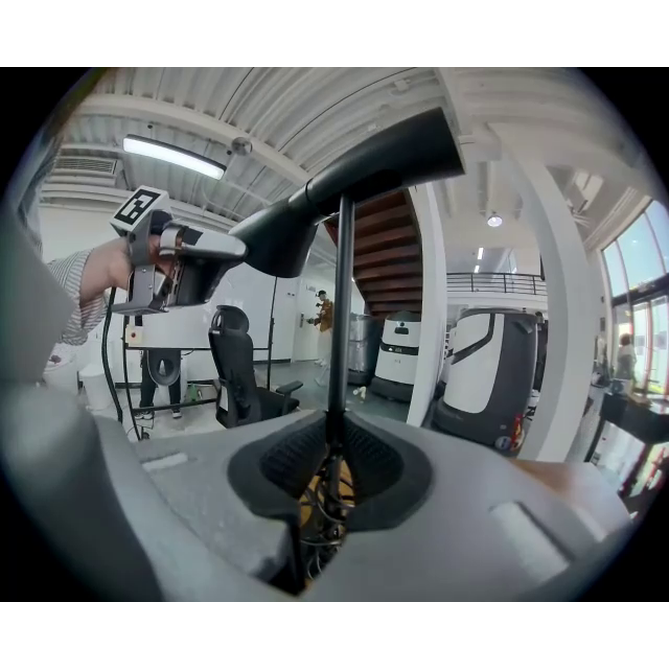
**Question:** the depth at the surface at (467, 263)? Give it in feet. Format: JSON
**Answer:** {"answer_ft": 16}

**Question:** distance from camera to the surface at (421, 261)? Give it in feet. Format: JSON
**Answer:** {"answer_ft": 7}

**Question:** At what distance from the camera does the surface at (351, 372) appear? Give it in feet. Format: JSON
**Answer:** {"answer_ft": 7}

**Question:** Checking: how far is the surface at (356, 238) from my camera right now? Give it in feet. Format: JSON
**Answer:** {"answer_ft": 7}

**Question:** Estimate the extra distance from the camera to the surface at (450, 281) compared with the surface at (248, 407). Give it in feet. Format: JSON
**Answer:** {"answer_ft": 16}

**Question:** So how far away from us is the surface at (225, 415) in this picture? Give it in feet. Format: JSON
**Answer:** {"answer_ft": 3}

